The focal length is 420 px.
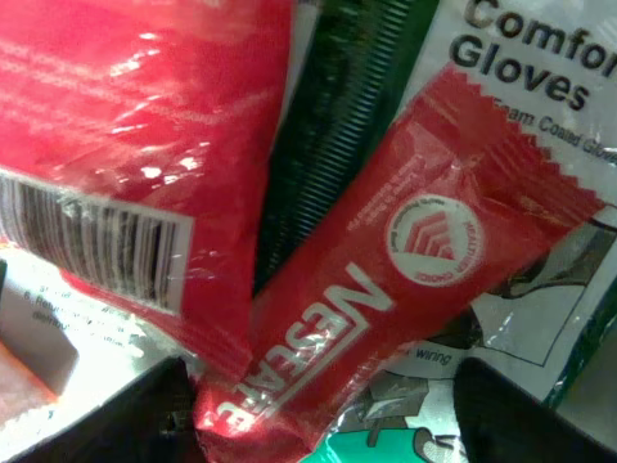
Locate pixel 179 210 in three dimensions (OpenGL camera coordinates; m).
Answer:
(-0.019, 0.003, -0.063)

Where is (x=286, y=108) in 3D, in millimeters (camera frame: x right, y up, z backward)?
(-4, 22, -76)

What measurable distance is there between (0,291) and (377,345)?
8.6cm

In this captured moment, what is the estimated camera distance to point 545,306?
0.291 ft

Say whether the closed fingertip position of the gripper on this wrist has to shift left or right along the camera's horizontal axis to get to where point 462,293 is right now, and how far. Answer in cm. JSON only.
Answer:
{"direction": "right", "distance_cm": 2.8}

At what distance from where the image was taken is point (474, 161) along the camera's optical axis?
0.077 meters

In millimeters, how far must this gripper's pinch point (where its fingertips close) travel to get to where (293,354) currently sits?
18

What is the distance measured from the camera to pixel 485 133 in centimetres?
7.6

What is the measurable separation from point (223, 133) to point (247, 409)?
55 mm

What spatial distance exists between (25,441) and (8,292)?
0.107 feet

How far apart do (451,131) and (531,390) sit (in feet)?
0.208

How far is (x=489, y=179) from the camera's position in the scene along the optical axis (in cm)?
7.7

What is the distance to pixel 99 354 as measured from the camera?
0.309ft

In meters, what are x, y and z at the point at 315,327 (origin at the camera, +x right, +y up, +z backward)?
(0.001, -0.018, -0.080)

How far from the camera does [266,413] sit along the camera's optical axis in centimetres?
8.4

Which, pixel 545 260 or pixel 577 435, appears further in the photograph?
pixel 545 260

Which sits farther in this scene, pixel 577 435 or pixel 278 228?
pixel 278 228

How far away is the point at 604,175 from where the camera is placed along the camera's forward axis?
0.081 m

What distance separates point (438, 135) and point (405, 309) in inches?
1.30

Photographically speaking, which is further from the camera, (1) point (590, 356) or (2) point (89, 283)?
(1) point (590, 356)

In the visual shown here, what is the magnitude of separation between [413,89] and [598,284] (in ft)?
0.194

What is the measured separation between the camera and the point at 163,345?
0.092m

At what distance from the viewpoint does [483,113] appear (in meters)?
0.076

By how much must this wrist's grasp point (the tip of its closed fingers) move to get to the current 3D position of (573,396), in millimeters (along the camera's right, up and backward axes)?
(62, -5, -2)
